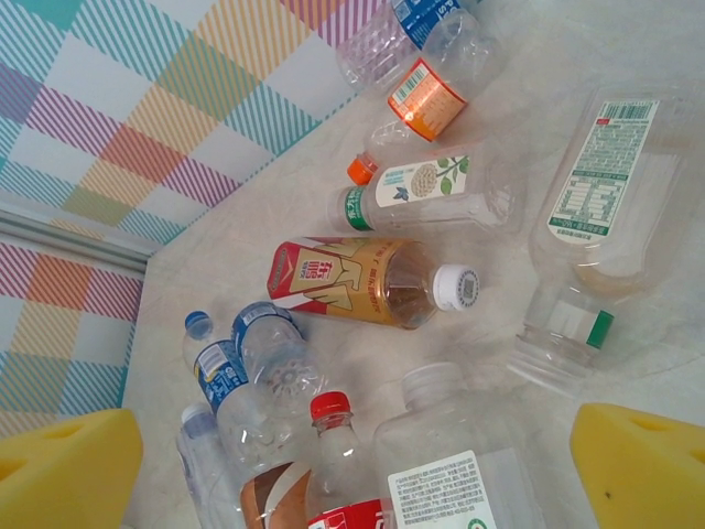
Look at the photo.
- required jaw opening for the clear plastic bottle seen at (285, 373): 57 millimetres
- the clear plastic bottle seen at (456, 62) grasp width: 51 millimetres
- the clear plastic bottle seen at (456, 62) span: 151 millimetres
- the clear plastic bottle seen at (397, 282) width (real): 60 millimetres
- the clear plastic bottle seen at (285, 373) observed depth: 343 millimetres
